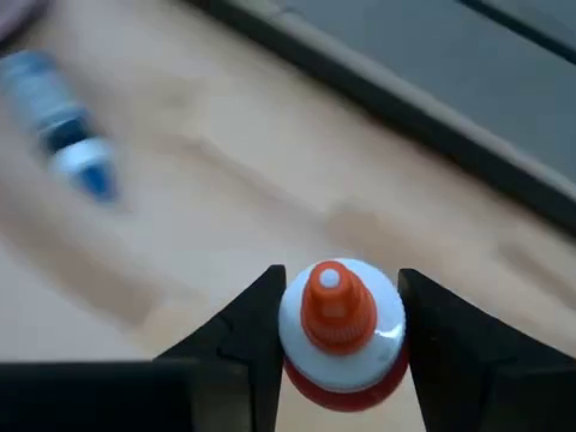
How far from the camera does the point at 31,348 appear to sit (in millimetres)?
232

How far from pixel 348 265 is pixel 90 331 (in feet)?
0.678

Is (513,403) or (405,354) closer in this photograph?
(513,403)

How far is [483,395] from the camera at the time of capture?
0.194ft

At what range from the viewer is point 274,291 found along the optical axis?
8.9 cm

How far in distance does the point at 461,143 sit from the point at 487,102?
0.101 meters

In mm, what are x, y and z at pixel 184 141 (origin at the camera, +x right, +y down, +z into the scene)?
(-75, -54, 287)

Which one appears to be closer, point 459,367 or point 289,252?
point 459,367

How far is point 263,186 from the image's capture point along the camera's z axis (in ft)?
0.913

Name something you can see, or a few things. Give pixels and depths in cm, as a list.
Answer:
- white collar [388,339]: 8.1 cm
- small red bottle [340,315]: 7.4 cm

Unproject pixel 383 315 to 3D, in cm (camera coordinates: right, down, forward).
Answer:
(2.1, 2.1, 8.3)

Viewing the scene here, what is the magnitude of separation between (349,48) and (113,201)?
0.216m

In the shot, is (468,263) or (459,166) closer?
(468,263)

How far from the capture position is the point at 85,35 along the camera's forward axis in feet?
1.030

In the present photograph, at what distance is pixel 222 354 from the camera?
0.204 feet

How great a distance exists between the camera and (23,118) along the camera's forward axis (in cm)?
28.5

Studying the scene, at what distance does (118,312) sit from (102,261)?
3.5cm

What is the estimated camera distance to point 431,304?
0.260 ft
